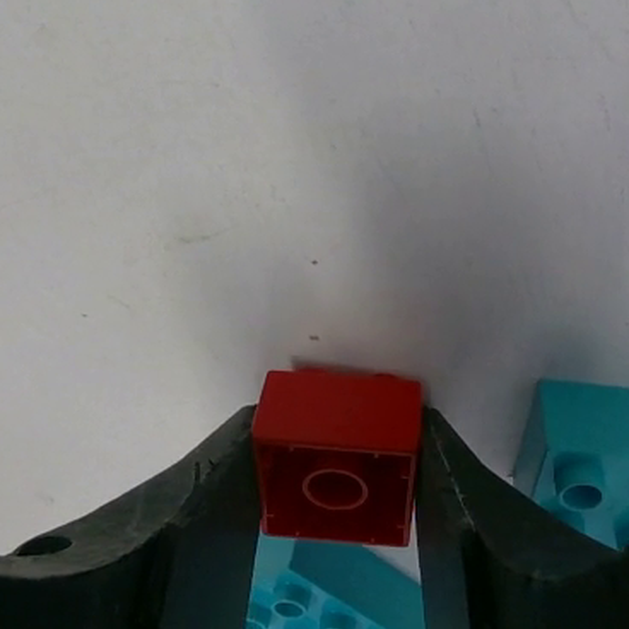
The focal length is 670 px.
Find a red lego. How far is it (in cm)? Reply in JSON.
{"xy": [335, 435], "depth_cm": 12.9}
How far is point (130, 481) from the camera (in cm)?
17.9
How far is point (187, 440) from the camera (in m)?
0.17
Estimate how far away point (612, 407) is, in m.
0.13
